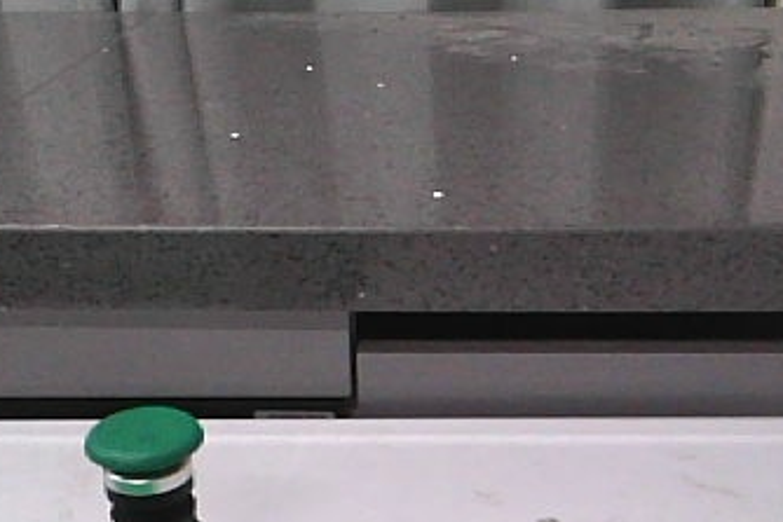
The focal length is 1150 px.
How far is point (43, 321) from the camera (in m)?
0.54
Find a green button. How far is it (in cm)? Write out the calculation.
Position in the image: (141, 441)
Opposite edges: (85, 442), (200, 442)
Size in the image = 200 − 85 = 115 px
Physical size ≈ 3.7 cm
Depth = focal length × physical size / size in the image = 1150 × 3.7 / 115 = 37.0 cm
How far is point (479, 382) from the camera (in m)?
0.56
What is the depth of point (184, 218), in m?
0.52
